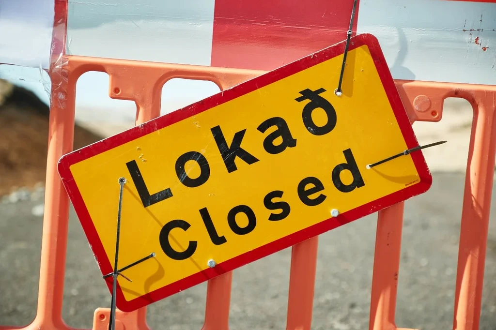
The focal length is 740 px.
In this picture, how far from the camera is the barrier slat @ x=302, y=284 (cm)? Roughly 132.0 cm
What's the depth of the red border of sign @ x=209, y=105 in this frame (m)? Roughly 1.278 m
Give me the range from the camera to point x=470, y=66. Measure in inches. Roughly 52.1 in
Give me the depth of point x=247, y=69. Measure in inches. Roughly 51.8 in
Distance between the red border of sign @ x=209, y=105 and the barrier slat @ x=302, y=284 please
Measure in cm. Roughly 35.9 cm
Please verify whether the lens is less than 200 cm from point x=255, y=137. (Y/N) Y
